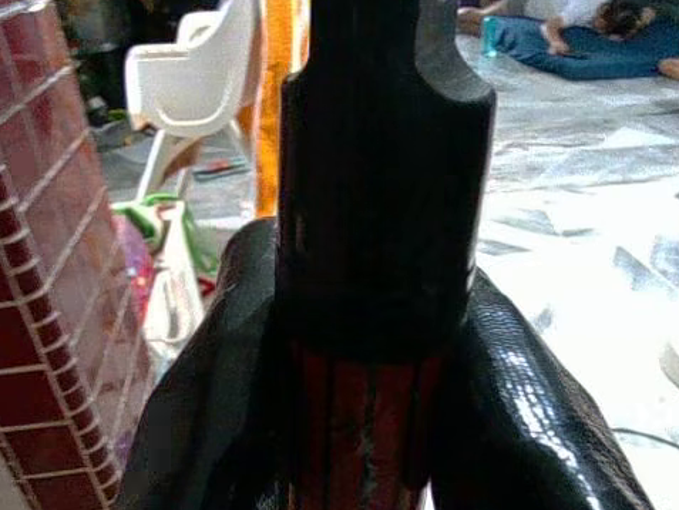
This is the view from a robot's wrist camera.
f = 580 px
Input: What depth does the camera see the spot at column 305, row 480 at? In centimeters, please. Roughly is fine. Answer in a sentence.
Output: The spot at column 305, row 480 appears at a camera distance of 8 centimeters.
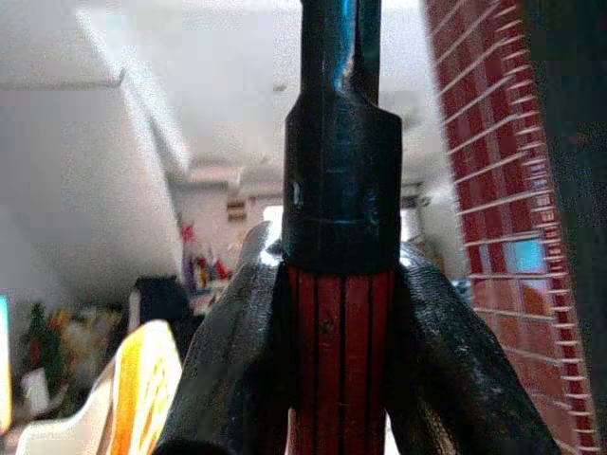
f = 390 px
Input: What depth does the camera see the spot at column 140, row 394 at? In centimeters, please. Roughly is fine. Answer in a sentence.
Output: The spot at column 140, row 394 appears at a camera distance of 103 centimeters.
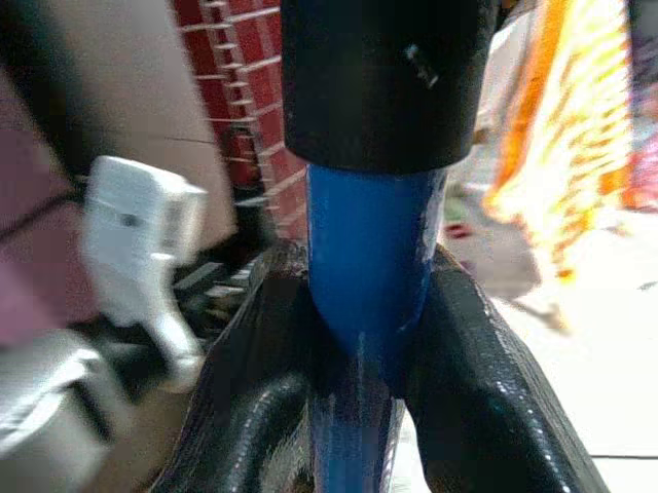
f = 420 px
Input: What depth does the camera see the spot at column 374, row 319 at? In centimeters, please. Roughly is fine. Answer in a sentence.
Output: The spot at column 374, row 319 appears at a camera distance of 7 centimeters.
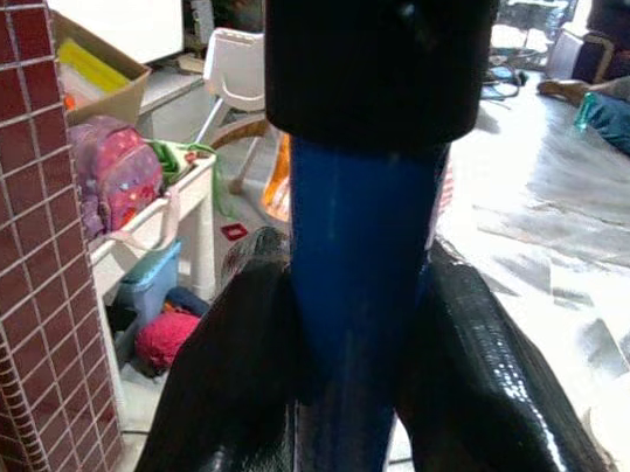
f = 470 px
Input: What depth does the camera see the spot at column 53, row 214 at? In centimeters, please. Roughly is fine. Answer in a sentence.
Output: The spot at column 53, row 214 appears at a camera distance of 55 centimeters.
